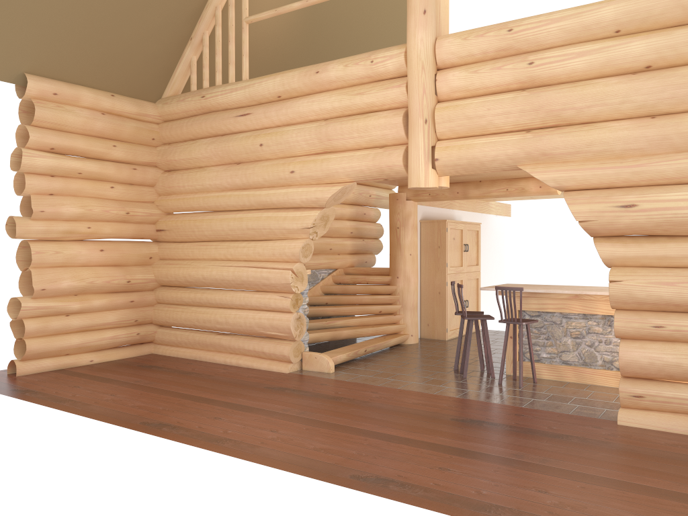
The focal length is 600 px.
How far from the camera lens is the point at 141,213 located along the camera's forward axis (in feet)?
33.4

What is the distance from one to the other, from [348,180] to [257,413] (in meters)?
3.41

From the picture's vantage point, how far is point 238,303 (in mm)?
9358

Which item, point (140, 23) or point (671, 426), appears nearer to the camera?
point (671, 426)

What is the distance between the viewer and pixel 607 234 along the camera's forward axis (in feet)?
20.9

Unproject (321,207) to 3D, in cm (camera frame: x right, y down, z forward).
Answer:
(-33, -73, 865)

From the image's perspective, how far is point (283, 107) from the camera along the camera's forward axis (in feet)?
29.0

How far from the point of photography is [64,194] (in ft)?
30.0

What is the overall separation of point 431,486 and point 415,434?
1293 mm

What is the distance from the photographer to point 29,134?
8901 millimetres

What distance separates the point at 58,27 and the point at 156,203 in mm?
3169

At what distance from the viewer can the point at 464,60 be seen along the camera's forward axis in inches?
287

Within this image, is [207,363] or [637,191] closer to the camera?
[637,191]

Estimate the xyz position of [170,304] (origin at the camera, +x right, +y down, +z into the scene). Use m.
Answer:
(-3.03, 0.80, 10.38)

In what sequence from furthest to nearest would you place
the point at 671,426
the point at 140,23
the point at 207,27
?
the point at 207,27, the point at 140,23, the point at 671,426

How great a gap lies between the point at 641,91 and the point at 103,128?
7722 mm

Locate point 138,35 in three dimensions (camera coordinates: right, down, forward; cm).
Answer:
(-325, -350, 940)

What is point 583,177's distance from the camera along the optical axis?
646cm

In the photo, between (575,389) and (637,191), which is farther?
(575,389)

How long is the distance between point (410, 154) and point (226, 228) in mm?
3471

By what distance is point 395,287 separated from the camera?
37.6 ft

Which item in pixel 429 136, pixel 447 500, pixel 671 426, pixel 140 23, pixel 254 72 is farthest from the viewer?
pixel 254 72

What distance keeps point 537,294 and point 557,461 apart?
11.7 ft
